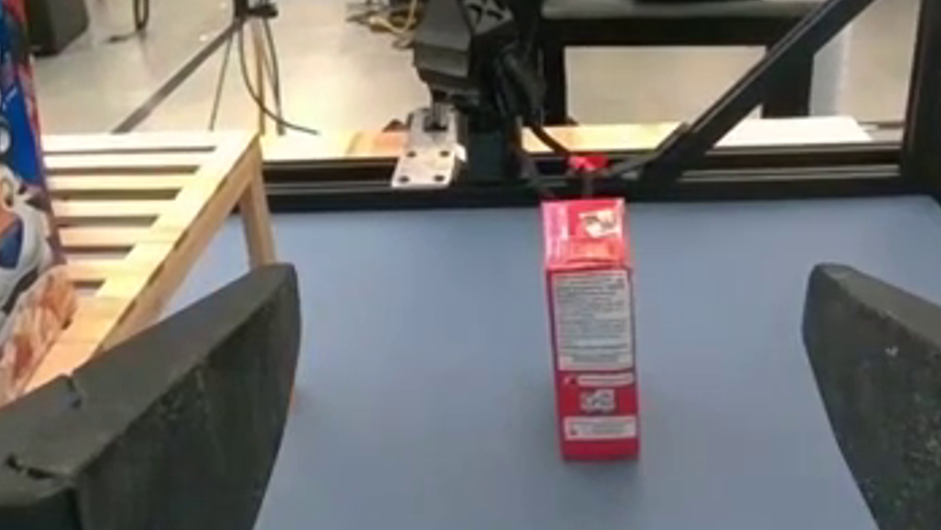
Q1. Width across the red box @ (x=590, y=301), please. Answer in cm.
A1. A grasp on the red box @ (x=590, y=301) requires a jaw opening of about 4.0 cm.

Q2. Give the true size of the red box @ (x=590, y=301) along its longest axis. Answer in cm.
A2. The length of the red box @ (x=590, y=301) is about 13.3 cm.

